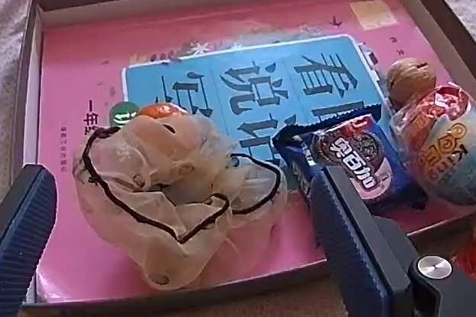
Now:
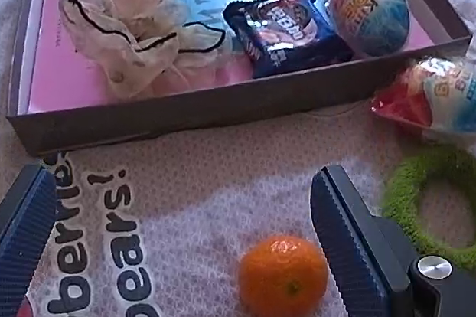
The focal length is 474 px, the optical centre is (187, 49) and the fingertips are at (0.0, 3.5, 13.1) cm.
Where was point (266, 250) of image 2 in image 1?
out of view
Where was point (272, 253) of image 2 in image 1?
out of view
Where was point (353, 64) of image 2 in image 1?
[431, 223]
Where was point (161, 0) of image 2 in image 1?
[201, 145]
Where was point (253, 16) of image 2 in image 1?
[314, 153]
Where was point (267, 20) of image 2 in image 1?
[332, 162]
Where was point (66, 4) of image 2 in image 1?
[86, 181]
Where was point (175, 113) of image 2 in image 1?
[226, 298]
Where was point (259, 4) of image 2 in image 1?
[319, 132]
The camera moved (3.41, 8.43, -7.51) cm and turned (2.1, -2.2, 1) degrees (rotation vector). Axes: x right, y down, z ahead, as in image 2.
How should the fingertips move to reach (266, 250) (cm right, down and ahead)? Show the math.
Same point in image 1: out of view, so can't triangulate
Depth by eye ≈ 19.3 cm
Right of the camera ≈ 3.4 cm
Down from the camera ≈ 8.8 cm
Offset = (right, down, depth) − fingertips = (3.4, 8.8, 19.3) − (0.0, 3.5, 13.1) = (3.4, 5.3, 6.2) cm
Would the fingertips close on that exact spot? no
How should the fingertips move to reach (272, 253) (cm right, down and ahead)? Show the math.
Same point in image 1: out of view, so can't triangulate
Depth by eye ≈ 19.1 cm
Right of the camera ≈ 3.7 cm
Down from the camera ≈ 8.9 cm
Offset = (right, down, depth) − fingertips = (3.7, 8.9, 19.1) − (0.0, 3.5, 13.1) = (3.7, 5.4, 6.0) cm
Would the fingertips close on that exact spot? no
